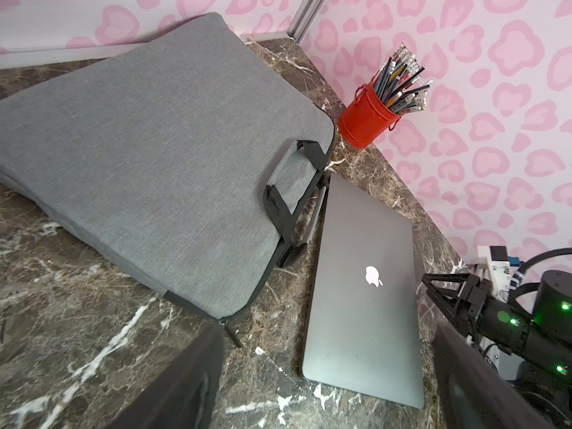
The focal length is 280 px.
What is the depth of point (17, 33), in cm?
32.0
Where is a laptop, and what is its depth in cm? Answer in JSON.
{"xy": [362, 355], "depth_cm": 38.3}
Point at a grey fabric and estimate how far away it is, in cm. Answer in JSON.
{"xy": [142, 145], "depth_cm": 32.2}
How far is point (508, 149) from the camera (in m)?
0.59
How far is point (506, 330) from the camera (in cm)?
38.6
